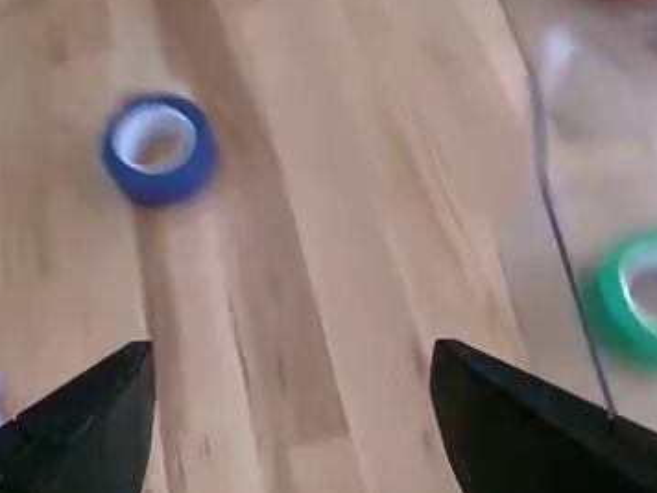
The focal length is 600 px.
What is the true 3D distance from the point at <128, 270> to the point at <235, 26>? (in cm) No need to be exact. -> 18 cm
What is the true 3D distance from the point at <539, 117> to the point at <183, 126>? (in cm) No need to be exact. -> 20 cm
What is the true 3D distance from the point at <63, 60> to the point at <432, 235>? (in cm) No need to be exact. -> 26 cm
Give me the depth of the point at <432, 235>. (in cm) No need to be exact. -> 32 cm
